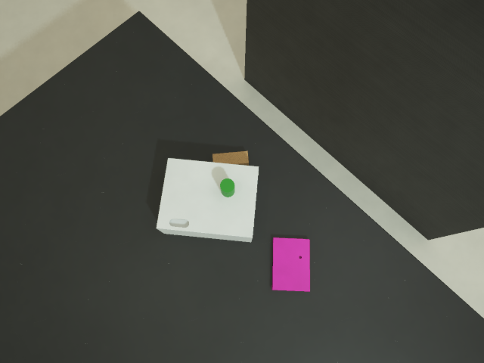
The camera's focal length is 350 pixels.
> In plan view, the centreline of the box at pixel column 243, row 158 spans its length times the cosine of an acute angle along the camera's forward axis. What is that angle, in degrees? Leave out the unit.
82
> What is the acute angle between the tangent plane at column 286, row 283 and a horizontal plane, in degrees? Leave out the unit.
0
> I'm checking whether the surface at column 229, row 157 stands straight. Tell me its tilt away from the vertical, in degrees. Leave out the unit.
90
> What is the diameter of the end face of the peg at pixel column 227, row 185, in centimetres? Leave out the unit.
2.2
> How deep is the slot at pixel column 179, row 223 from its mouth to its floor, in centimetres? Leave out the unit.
0.8
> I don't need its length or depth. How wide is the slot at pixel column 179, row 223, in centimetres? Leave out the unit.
1.2
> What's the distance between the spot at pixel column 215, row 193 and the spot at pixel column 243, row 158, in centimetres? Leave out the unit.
9.7
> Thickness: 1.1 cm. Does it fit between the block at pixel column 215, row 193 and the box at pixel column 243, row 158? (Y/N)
N
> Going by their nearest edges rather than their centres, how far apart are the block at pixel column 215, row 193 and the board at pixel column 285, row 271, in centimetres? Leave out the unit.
3.6
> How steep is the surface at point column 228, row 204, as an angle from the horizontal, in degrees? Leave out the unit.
0
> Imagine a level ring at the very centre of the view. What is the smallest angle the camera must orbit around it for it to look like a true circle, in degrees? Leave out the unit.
16
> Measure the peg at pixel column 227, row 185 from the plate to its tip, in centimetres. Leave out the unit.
3.0
